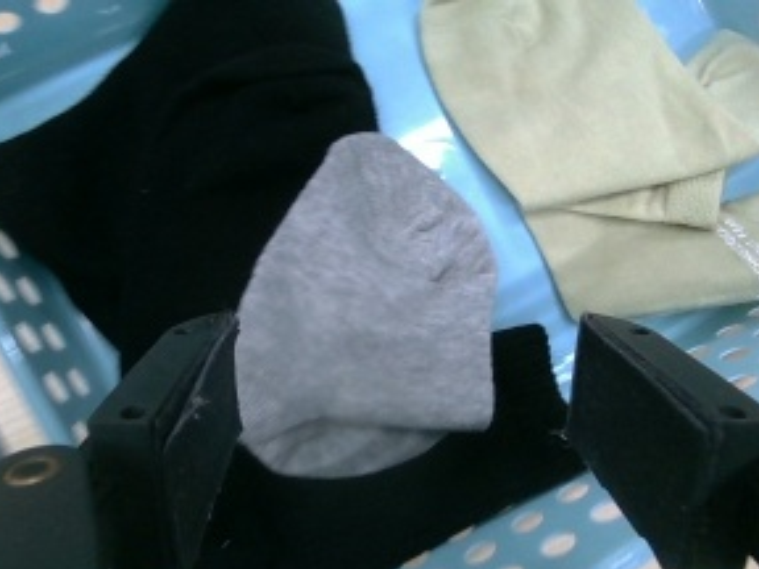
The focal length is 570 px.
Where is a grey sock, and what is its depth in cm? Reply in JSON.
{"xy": [367, 301], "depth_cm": 16.4}
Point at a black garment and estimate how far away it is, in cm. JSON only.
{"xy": [143, 190], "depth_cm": 17.2}
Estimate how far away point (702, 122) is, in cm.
19.8
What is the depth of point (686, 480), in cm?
7.1
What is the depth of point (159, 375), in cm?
8.0
